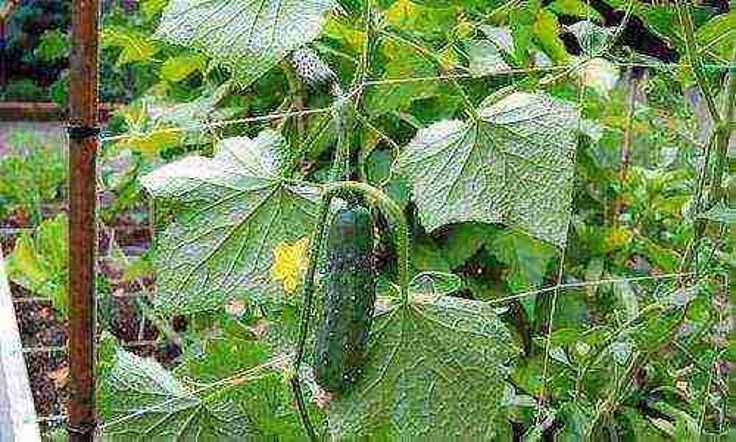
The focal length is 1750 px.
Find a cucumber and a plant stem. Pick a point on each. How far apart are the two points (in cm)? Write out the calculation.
Cucumber: at (346, 301), depth ~ 122.3 cm
Plant stem: at (392, 215), depth ~ 122.7 cm
Gap across the image ~ 6.8 cm
Depth gap = 122.7 - 122.3 = 0.4 cm
Straight-line distance = sqrt(gap across the image**2 + depth gap**2) = sqrt(6.8**2 + 0.4**2) = 6.8 cm
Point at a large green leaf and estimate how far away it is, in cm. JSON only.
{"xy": [227, 223], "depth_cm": 135.6}
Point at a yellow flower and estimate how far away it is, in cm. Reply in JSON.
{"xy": [290, 264], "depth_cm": 131.4}
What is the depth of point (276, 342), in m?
1.473
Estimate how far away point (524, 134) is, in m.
1.311
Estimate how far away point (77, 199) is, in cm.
126.6
